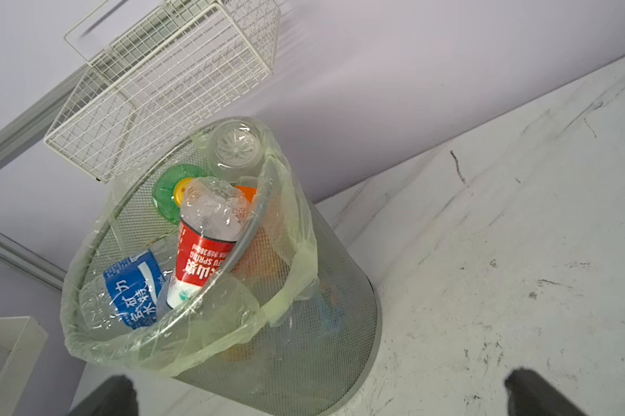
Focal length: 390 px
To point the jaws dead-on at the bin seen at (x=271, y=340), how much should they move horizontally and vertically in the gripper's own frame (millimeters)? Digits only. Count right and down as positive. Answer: [-39, 209]
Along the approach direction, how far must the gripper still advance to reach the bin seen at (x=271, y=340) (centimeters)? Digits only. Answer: 19.6
